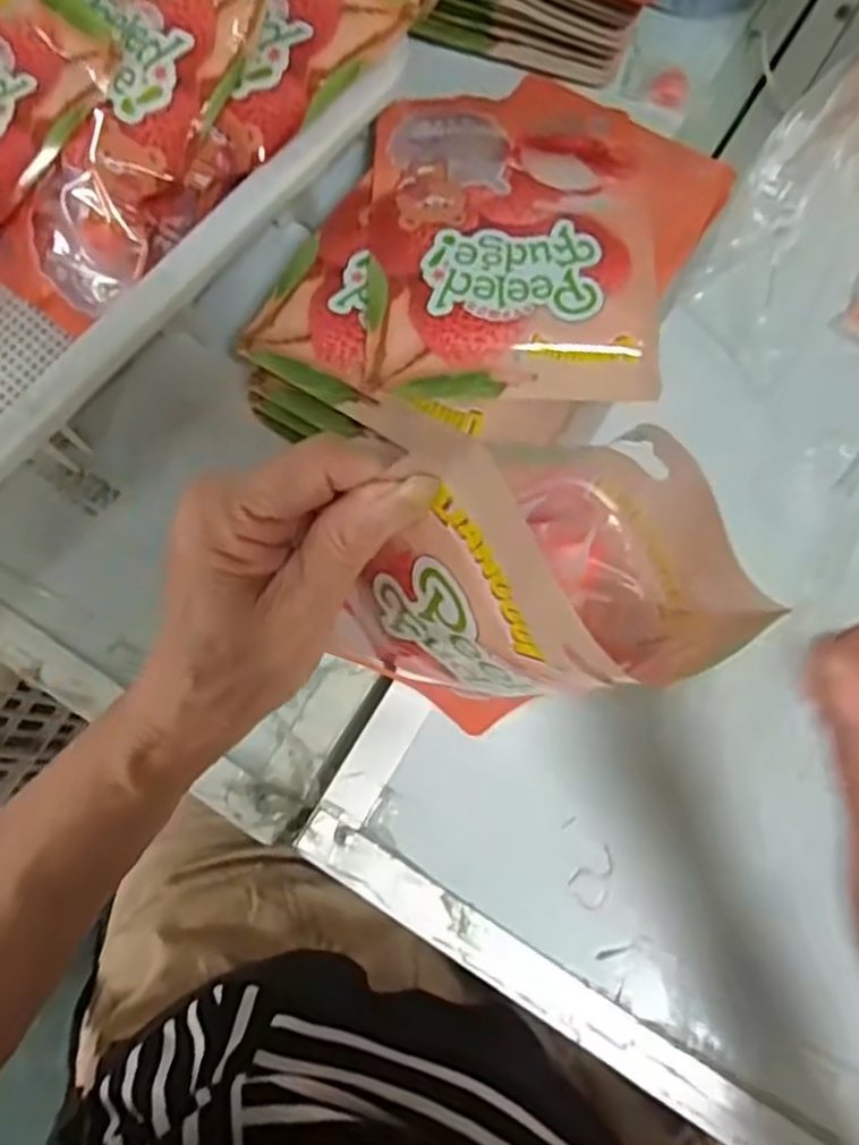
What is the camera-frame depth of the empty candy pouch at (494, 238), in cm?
43.6
